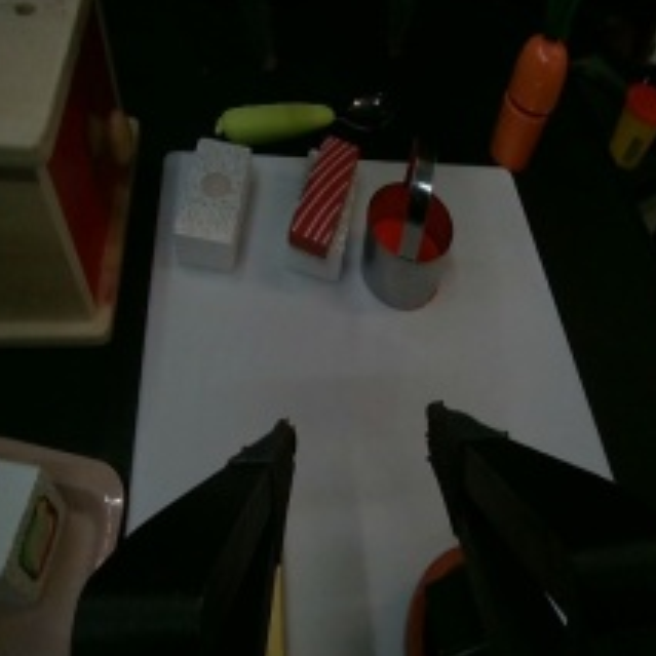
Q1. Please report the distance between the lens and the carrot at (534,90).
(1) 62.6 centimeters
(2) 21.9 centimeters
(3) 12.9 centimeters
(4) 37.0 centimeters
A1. 4

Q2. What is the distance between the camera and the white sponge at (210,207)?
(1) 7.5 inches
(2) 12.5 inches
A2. 2

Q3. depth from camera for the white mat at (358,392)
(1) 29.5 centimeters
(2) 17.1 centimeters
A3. 1

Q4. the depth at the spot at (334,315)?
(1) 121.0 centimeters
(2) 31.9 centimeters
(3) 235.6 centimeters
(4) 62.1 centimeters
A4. 2

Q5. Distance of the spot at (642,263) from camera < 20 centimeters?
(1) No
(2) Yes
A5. 1

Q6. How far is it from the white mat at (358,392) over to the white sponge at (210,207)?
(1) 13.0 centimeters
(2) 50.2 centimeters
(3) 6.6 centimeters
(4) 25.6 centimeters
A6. 1

